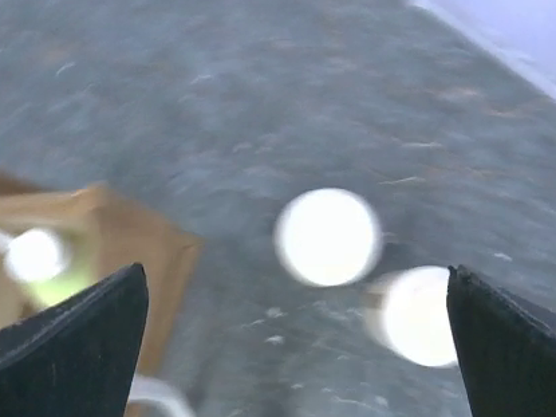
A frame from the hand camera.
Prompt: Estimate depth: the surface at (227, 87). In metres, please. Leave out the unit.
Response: 0.516

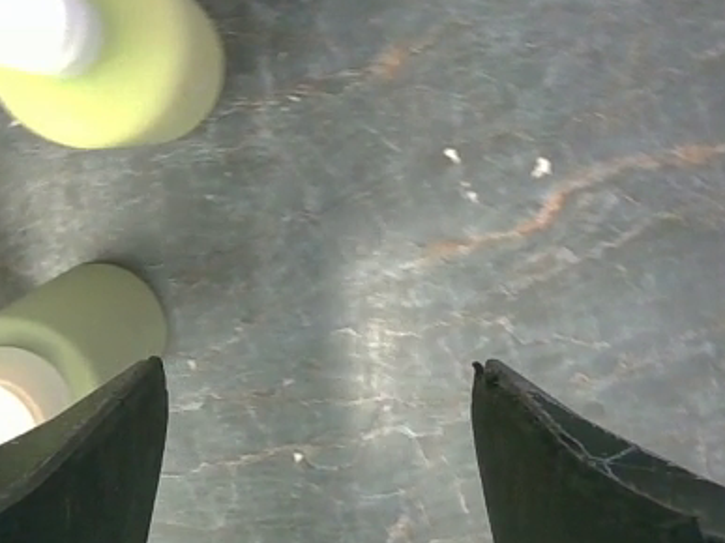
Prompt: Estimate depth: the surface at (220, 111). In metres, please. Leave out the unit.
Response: 0.374

